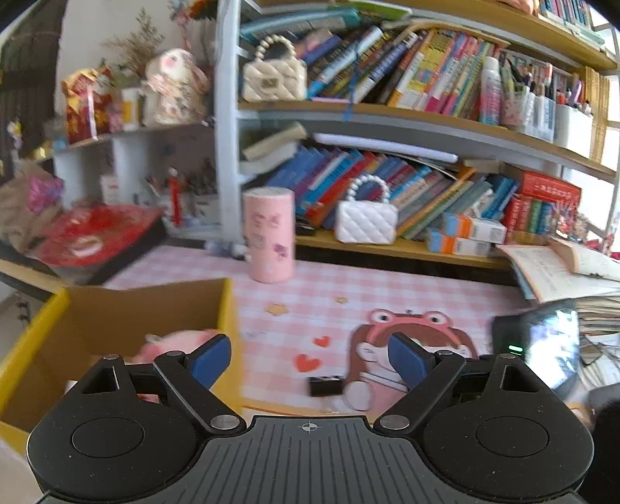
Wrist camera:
Q: Find the distance between pixel column 290, row 291 and the camera. [mm] A rough figure will do. Say it as you would aloud.
A: Five hundred twenty-one millimetres.
Q: How much distance lies between pixel column 270, row 178 and pixel column 319, row 202, point to point? [mm] A rough figure will do. Say it as you would aloud.
A: One hundred thirty-two millimetres.
Q: From the camera's point of view, is pixel column 514, row 83 or pixel column 505, row 263 farther away?
A: Pixel column 505, row 263.
Q: What's the distance to pixel column 270, row 178 from the camera position? [mm] A rough figure will do. Say it as you would aloud.
A: Six hundred sixty-two millimetres.
Q: How far away does pixel column 319, row 202 sit from the point where this was shot? [mm] A rough figure will do. Say it as you would aloud.
A: Six hundred sixty millimetres.
Q: What distance is pixel column 297, row 260 from the camera at? [mm] A rough figure will do. Say it as you would aloud.
A: Six hundred twenty-nine millimetres.
Q: How far into the scene is pixel column 112, row 210, counting from the camera? [mm] A rough figure will do. Say it as you would aloud.
A: Six hundred ninety-five millimetres.
Q: How far apart are pixel column 297, row 260 and pixel column 290, row 291 in real space, point to point? [mm] A rough figure will do. Say it as you would aloud.
A: One hundred twenty-three millimetres.
